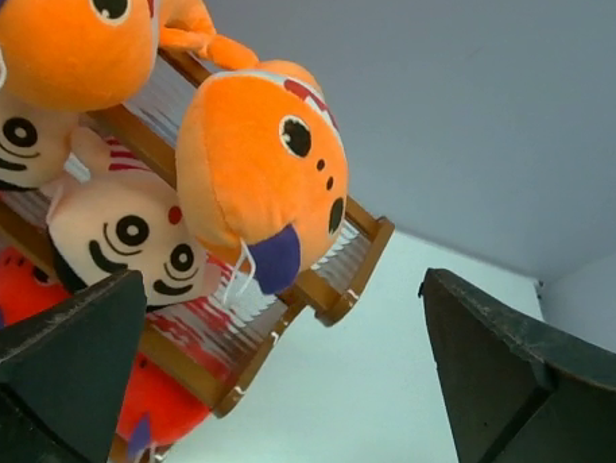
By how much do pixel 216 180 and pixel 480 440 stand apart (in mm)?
181

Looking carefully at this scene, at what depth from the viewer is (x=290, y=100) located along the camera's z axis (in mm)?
275

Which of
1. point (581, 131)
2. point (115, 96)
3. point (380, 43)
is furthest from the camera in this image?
point (581, 131)

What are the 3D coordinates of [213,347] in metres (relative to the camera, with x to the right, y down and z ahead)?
(-0.079, 0.097, 0.446)

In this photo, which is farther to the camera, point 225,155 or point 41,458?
point 225,155

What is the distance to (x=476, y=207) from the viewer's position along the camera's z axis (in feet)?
2.80

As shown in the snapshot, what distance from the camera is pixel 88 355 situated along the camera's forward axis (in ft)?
0.36

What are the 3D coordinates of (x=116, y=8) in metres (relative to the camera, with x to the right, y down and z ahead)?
(-0.097, -0.113, 0.263)

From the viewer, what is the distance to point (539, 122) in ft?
2.27

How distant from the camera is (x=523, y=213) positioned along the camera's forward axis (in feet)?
2.85

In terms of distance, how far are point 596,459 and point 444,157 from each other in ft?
2.36

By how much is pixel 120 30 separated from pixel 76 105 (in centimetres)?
4.8

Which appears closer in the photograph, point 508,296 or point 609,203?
point 609,203

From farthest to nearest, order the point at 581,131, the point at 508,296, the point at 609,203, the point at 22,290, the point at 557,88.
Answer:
1. the point at 508,296
2. the point at 609,203
3. the point at 581,131
4. the point at 557,88
5. the point at 22,290

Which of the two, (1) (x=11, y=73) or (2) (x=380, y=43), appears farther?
(2) (x=380, y=43)

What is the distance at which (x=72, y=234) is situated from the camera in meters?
0.35

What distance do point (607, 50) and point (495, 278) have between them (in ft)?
1.59

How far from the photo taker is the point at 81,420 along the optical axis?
4.24 inches

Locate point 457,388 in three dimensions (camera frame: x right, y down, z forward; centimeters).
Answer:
(3.4, 3.5, 12.0)

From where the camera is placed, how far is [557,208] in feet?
2.80

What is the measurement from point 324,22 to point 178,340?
36.6 cm

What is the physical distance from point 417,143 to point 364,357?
0.30 metres

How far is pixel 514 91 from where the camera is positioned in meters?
0.65
